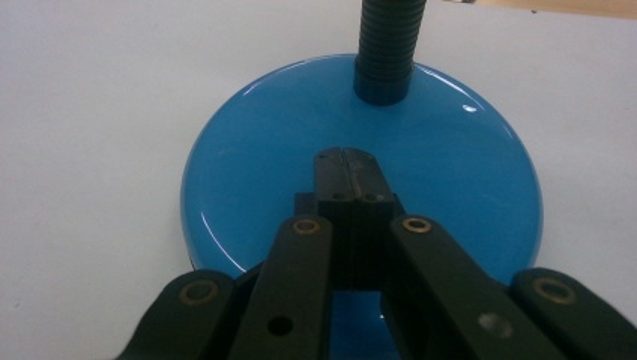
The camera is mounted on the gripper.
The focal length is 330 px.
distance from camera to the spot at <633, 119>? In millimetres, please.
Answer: 168
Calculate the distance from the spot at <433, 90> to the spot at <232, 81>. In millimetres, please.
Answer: 113
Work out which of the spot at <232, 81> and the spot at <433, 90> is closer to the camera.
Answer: spot at <433, 90>
